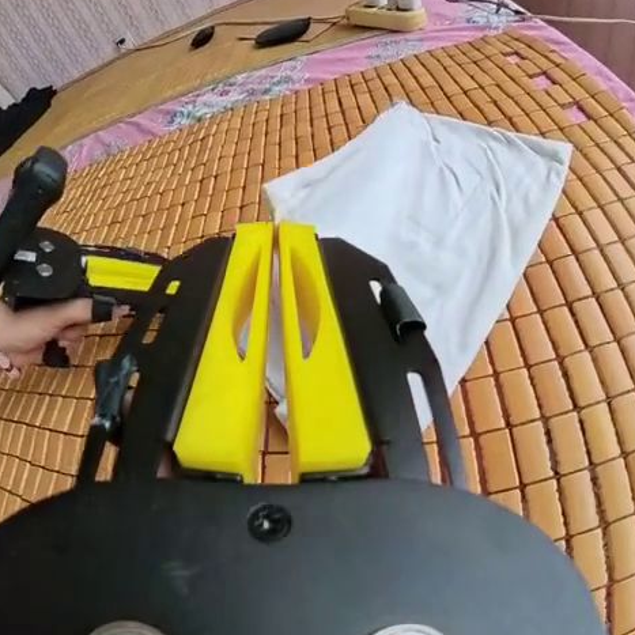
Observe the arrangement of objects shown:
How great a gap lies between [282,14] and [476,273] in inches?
39.71

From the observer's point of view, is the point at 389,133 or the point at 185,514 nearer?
the point at 185,514

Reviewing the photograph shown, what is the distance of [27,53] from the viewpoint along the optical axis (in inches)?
50.10

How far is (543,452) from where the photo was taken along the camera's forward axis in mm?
228

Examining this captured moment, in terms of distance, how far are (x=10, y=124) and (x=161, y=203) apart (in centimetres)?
145.0

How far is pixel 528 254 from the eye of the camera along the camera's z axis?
0.294 metres

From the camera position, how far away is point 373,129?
0.410m

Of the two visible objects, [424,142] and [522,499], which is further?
[424,142]

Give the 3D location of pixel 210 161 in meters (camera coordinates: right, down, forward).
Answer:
(-0.161, -0.231, 0.523)

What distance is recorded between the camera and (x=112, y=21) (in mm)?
1224

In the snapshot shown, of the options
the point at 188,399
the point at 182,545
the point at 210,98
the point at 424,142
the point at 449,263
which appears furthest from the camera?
the point at 210,98

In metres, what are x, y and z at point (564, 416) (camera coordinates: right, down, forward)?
(0.167, 0.074, 0.233)

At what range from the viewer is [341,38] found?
652mm

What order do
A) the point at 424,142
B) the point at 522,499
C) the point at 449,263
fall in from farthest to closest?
the point at 424,142 → the point at 449,263 → the point at 522,499

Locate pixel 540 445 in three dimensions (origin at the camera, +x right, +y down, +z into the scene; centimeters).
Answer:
(14.7, 9.0, 23.1)

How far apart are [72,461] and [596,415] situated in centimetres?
43.5

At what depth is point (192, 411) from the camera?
2.72 inches

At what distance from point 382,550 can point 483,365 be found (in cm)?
24.8

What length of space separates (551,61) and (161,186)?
0.626 m

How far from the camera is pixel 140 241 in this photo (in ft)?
1.554

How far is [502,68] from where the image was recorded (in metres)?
0.440

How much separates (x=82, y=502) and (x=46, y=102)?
1.915 meters

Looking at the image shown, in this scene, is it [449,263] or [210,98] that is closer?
[449,263]
